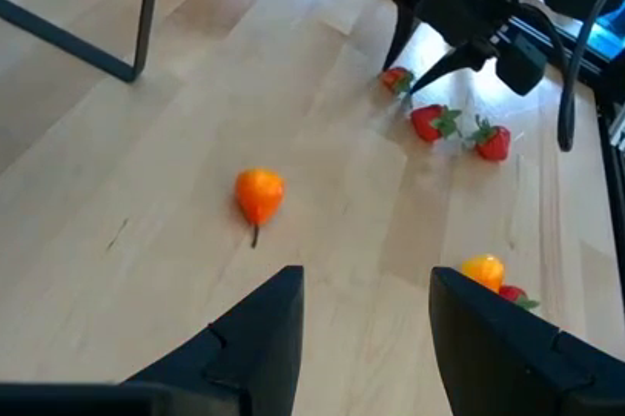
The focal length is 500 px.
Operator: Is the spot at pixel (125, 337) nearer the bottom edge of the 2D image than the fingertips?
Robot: yes
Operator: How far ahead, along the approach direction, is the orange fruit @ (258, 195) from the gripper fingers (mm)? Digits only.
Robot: 205
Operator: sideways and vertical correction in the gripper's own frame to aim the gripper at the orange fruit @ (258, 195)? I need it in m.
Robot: left by 0.050 / down by 0.050
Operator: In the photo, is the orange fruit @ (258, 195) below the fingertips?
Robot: no
